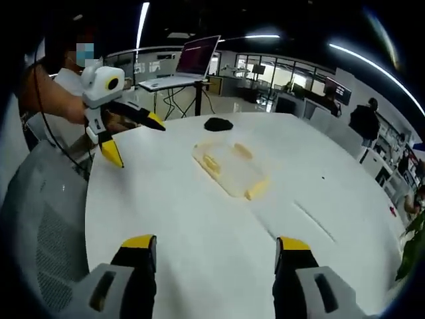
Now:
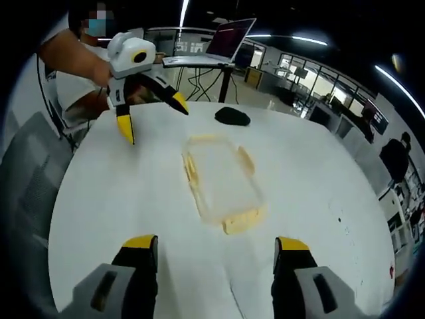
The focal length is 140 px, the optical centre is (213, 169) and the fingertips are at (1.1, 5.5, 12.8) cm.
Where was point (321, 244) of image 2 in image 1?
[321, 206]
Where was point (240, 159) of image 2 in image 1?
[238, 152]
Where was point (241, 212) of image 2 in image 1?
[254, 186]
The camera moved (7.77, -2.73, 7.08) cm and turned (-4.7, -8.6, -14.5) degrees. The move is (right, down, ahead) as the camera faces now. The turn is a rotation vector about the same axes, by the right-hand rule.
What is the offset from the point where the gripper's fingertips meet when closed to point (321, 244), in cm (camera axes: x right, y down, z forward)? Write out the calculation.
Same point in image 1: (321, 206)
Lens distortion: too large to triangulate
Estimated depth ≈ 17.1 cm
Right of the camera ≈ 19.8 cm
Down from the camera ≈ 13.7 cm
From the fingertips = (right, down, depth) − fingertips = (19.8, 13.7, 17.1) − (1.1, 5.5, 12.8) = (18.7, 8.2, 4.3) cm
Between the fingers? no
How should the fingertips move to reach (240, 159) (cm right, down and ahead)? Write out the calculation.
Same point in image 1: (238, 152)
Lens distortion: small
Corrected for the turn = (238, 152) rotated by (4.7, 8.6, 14.5) degrees = (266, 149)
Disparity in x = 266 − 240 = 26 px
Pixels from centre = 266 − 213 = 53 px
Depth = (focal length × move right − pixels from centre × move ahead) / disparity = (140 × 7.77 − 53 × 7.08) / 26 = (1087.8 − 375.24) / 26 = 712.56 / 26 = 27.4 cm
Right of the camera = (x − centre x) × depth / focal length = (240 − 213) × 27.4 / 140 = 5.3 cm
Down from the camera = (y − centre y) × depth / focal length = (159 − 169) × 27.4 / 140 = -2.0 cm
From the fingertips = (right, down, depth) − fingertips = (5.3, -2.0, 27.4) − (1.1, 5.5, 12.8) = (4.2, -7.5, 14.6) cm
Between the fingers? no
